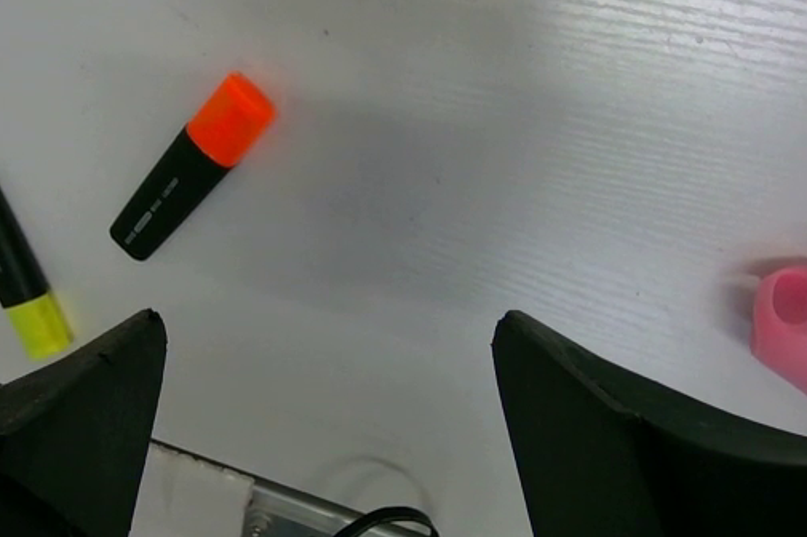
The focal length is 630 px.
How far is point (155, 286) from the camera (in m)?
0.319
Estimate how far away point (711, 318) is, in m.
0.253
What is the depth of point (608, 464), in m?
0.088
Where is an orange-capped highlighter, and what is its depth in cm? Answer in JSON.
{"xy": [238, 112], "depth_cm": 26.0}
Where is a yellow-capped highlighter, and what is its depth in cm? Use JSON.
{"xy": [7, 259], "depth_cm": 32.2}
